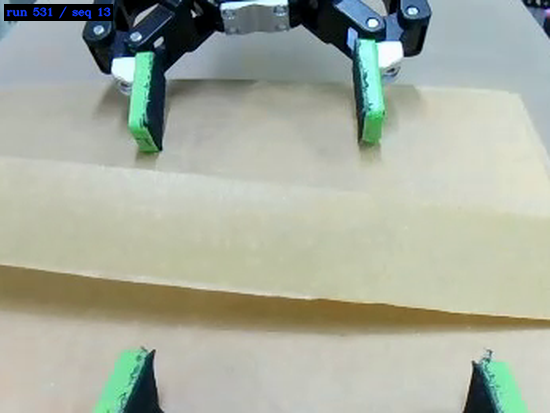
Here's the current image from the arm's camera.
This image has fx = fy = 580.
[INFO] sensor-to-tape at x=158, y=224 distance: 18 centimetres
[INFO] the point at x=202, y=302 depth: 18 centimetres
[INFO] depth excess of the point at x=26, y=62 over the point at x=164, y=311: 35 centimetres
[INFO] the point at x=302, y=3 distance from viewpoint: 24 centimetres
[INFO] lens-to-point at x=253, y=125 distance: 25 centimetres
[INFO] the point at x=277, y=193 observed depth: 19 centimetres
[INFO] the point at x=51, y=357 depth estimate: 16 centimetres
